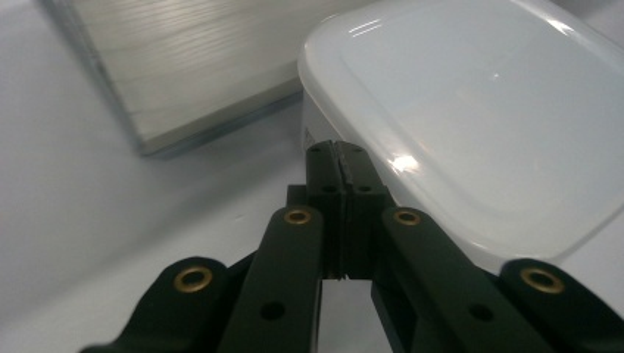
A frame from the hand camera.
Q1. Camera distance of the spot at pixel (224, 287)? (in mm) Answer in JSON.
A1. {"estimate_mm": 61}

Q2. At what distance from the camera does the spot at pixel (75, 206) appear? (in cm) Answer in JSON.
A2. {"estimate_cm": 13.9}

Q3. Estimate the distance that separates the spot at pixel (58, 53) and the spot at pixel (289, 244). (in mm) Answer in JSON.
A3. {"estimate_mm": 204}

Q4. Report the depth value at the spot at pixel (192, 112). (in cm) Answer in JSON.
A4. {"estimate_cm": 15.4}

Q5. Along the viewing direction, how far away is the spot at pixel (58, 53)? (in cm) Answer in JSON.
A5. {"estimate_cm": 18.5}

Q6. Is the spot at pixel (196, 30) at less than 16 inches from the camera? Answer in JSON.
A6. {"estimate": true}

